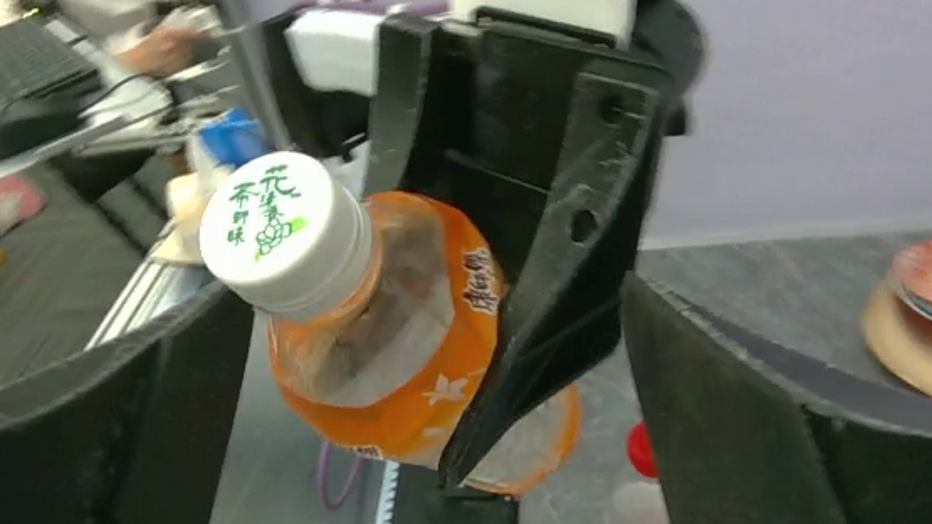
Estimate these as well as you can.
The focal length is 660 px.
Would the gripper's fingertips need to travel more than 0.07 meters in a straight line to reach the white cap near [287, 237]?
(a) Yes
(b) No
b
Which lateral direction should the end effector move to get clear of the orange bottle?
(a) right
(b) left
a
